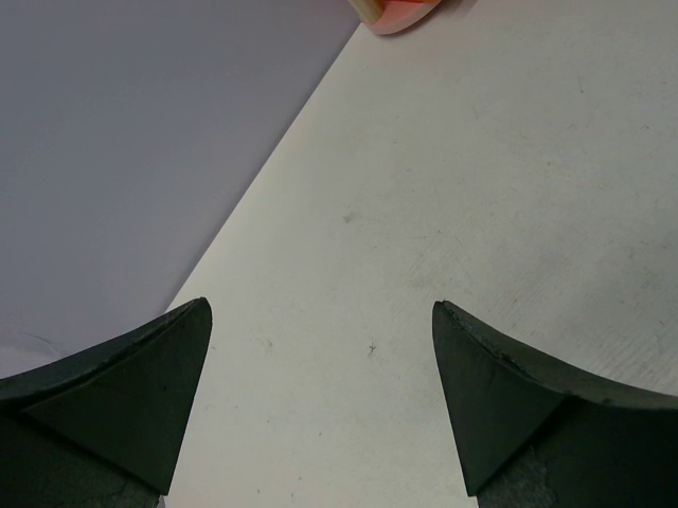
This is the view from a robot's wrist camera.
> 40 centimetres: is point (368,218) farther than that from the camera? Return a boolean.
True
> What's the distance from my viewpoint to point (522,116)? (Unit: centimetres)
39.8 centimetres
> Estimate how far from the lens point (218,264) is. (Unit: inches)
27.7 inches
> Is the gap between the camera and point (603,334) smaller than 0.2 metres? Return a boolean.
False
